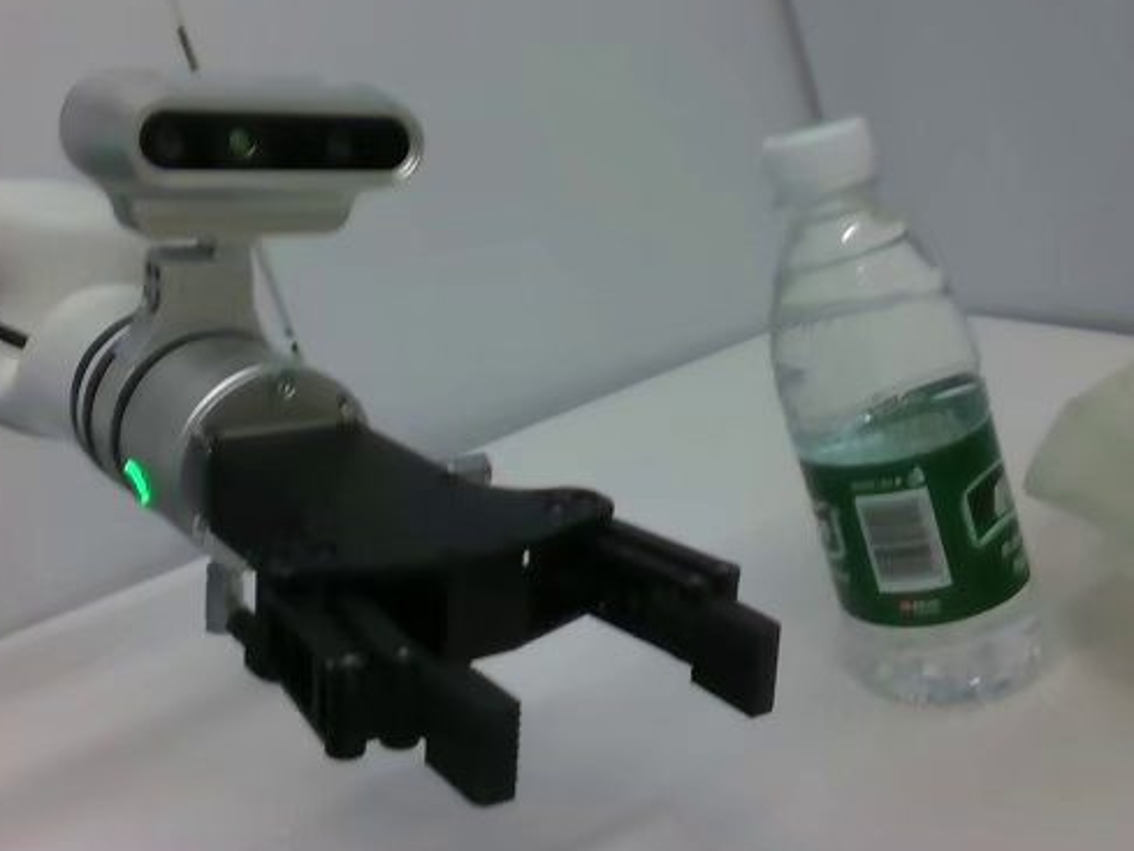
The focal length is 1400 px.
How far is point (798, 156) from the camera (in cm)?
40.4
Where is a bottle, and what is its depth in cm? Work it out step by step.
Location: (898, 444)
Endpoints: (816, 128), (958, 695)
Size in the image = sqrt((958 - 816)^2 + (695 - 128)^2) = 585 px
True size ≈ 17.3 cm
Distance from the camera = focal length * true size / size in the image = 1400 * 17.3 / 585 = 41.4 cm
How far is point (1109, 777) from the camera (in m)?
0.369
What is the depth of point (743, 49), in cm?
87.7
